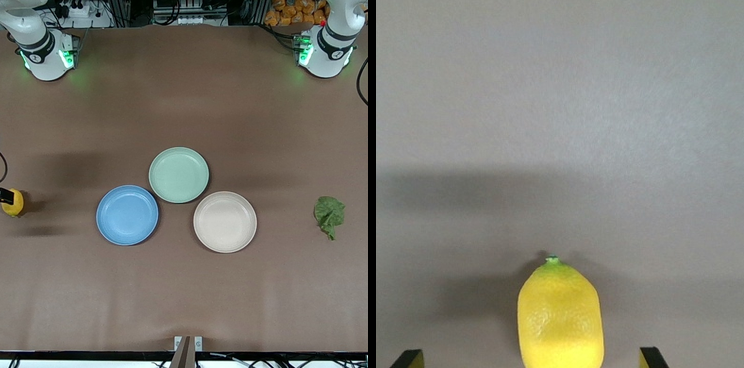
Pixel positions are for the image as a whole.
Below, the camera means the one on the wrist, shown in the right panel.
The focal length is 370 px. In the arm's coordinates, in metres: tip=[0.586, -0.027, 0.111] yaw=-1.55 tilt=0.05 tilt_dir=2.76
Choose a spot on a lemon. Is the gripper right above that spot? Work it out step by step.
Lemon: at (561, 321)
Spot straight below the gripper: (540, 302)
Error right in the picture ≈ 0.014 m
Error up in the picture ≈ -0.010 m
Picture right, in the arm's axes = (cos(yaw), sin(yaw)) = (cos(-1.55), sin(-1.55)) = (0.021, -1.000)
Picture up, in the arm's axes = (-sin(yaw), cos(yaw)) = (1.000, 0.021)
Move = error right × picture right + error up × picture up = 0.014 × (0.021, -1.000) + (-0.010) × (1.000, 0.021) = (-0.010, -0.014) m
New position = tip + move = (0.586, -0.027) + (-0.010, -0.014) = (0.576, -0.041) m
Length of the move = √((-0.010)² + (-0.014)²) = 0.017 m
Lined up (within 0.02 m)? 0.017 < 0.02, so yes
